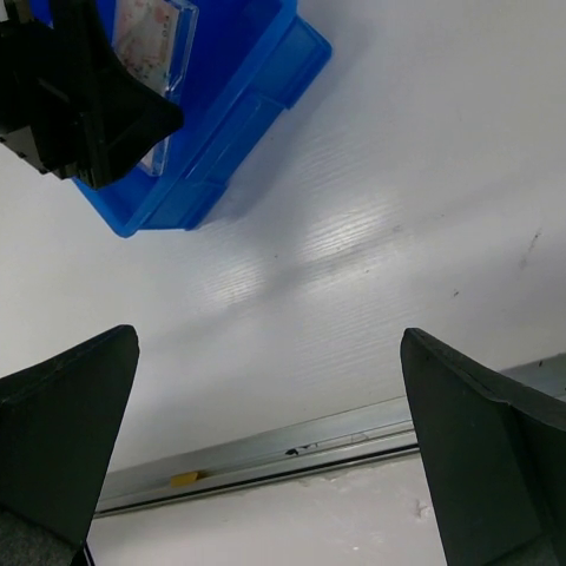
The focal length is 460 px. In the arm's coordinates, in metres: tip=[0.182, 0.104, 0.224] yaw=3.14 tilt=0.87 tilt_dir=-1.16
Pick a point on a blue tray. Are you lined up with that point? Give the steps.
Blue tray: at (257, 56)
Where the gripper would land, going straight down: (405, 279)
Offset right in the picture ≈ -0.076 m
Offset up in the picture ≈ 0.143 m
Picture right, in the arm's axes = (cos(yaw), sin(yaw)) = (cos(3.14), sin(3.14)) = (-1.000, 0.002)
Picture up, in the arm's axes = (-sin(yaw), cos(yaw)) = (-0.002, -1.000)
Move = offset right × picture right + offset up × picture up = -0.076 × (-1.000, 0.002) + 0.143 × (-0.002, -1.000) = (0.076, -0.143) m
Goal = tip + move = (0.182, 0.104) + (0.076, -0.143) = (0.258, -0.039) m
Distance to move = √(0.076² + (-0.143)²) = 0.162 m
Lined up (within 0.02 m)? 0.162 ≥ 0.02, so no
